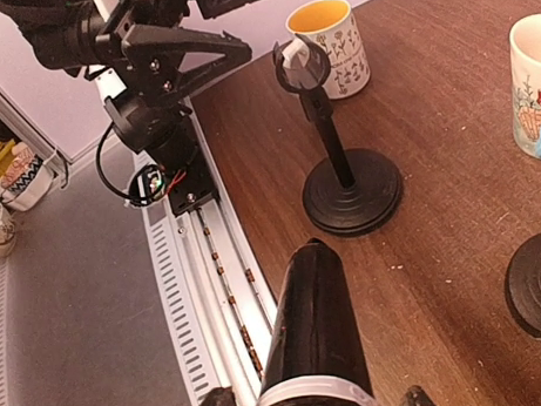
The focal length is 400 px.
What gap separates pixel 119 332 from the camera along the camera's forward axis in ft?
1.511

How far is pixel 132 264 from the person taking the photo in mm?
515

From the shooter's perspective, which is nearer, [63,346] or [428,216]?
[428,216]

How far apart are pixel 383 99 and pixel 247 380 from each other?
0.385 meters

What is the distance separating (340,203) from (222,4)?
23.6 cm

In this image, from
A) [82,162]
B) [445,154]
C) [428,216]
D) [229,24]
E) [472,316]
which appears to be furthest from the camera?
[82,162]

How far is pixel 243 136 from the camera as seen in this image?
570mm

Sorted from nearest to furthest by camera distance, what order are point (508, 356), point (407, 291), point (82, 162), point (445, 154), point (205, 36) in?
point (205, 36), point (508, 356), point (407, 291), point (445, 154), point (82, 162)

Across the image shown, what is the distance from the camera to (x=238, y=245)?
1.526 ft

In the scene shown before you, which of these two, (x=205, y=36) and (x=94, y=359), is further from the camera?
(x=94, y=359)

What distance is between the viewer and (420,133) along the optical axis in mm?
451

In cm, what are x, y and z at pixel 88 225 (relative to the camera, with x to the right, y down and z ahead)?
(-29.5, 3.8, 60.2)

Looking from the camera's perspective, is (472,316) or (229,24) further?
(229,24)

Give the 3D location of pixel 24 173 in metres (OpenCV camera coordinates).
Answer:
(-0.478, -0.054, 0.670)

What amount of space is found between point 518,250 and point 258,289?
0.267m

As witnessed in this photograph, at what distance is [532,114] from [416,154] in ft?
0.480

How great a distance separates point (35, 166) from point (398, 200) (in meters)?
0.662

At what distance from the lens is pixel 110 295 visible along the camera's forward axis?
500 millimetres

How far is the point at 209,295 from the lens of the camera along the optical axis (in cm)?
44.2

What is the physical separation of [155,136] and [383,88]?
0.314 metres

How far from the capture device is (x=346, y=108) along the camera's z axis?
52.2 cm

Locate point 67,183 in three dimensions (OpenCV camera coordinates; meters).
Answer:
(-0.392, -0.035, 0.702)

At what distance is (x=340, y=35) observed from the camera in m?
0.453
